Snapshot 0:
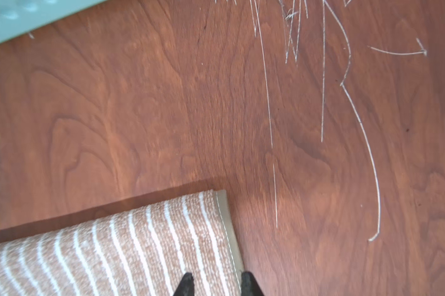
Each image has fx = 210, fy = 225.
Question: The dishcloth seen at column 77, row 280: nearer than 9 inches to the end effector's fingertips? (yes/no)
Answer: Yes

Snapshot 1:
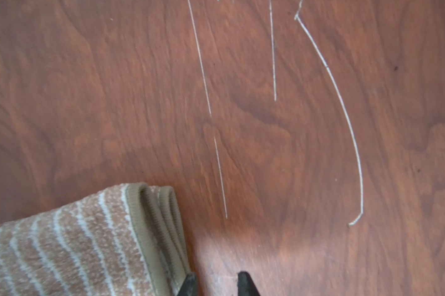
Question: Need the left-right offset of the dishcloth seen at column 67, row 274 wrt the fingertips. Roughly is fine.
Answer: 4 inches left

